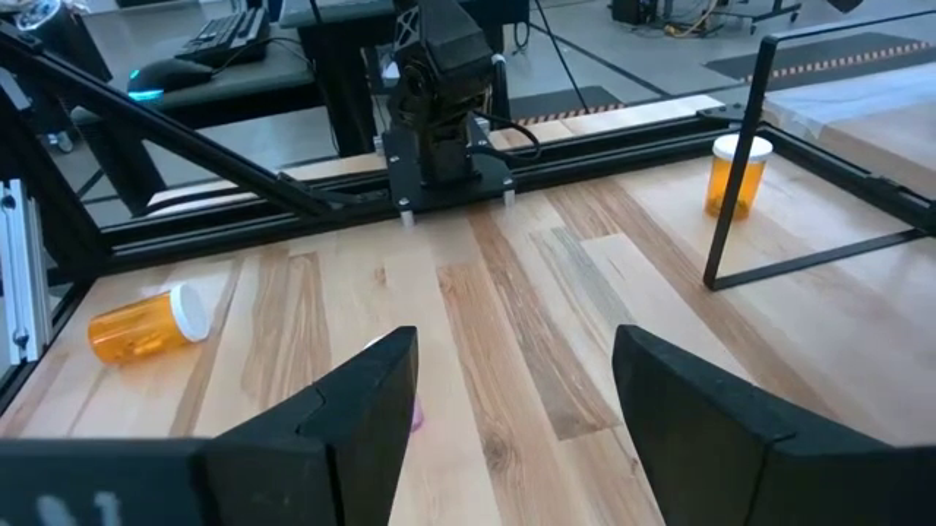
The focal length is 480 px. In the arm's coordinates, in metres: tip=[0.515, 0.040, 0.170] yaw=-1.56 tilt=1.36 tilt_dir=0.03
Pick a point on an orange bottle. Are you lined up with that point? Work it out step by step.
Orange bottle: at (157, 323)
Where the gripper would land, going straight down: below the picture
Offset right in the picture ≈ -0.262 m
Offset up in the picture ≈ 0.188 m
Picture right, in the arm's axes = (cos(yaw), sin(yaw)) = (cos(-1.56), sin(-1.56)) = (0.011, -1.000)
Picture up, in the arm's axes = (-sin(yaw), cos(yaw)) = (1.000, 0.011)
Move = offset right · picture right + offset up · picture up = -0.262 · (0.011, -1.000) + 0.188 · (1.000, 0.011) = (0.185, 0.264) m
New position = tip + move = (0.515, 0.040) + (0.185, 0.264) = (0.700, 0.304) m
Length of the move = √(0.185² + 0.264²) = 0.322 m
Lined up (within 0.02 m)? 0.322 ≥ 0.02, so no
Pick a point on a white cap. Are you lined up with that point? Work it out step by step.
White cap: at (190, 314)
Where the gripper would land, going straight down: below the picture
Offset right in the picture ≈ -0.243 m
Offset up in the picture ≈ 0.201 m
Picture right, in the arm's axes = (cos(yaw), sin(yaw)) = (cos(-1.56), sin(-1.56)) = (0.011, -1.000)
Picture up, in the arm's axes = (-sin(yaw), cos(yaw)) = (1.000, 0.011)
Move = offset right · picture right + offset up · picture up = -0.243 · (0.011, -1.000) + 0.201 · (1.000, 0.011) = (0.198, 0.245) m
New position = tip + move = (0.515, 0.040) + (0.198, 0.245) = (0.713, 0.285) m
Length of the move = √(0.198² + 0.245²) = 0.315 m
Lined up (within 0.02 m)? 0.315 ≥ 0.02, so no
